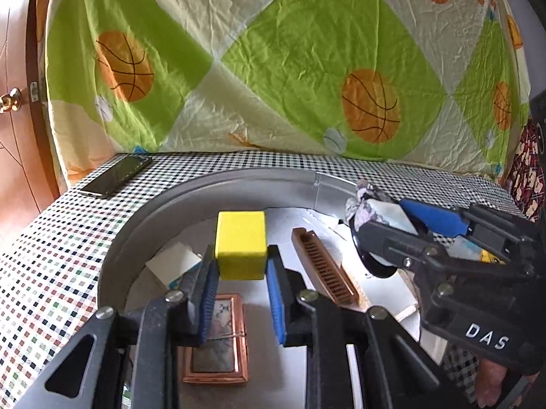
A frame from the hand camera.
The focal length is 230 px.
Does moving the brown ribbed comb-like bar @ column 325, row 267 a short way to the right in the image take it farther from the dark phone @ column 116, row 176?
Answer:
yes
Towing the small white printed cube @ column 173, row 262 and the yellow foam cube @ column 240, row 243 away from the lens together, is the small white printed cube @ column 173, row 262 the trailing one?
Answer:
no
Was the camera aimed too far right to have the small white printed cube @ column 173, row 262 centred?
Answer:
yes
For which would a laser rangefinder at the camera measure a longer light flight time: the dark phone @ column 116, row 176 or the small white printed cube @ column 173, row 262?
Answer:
the dark phone
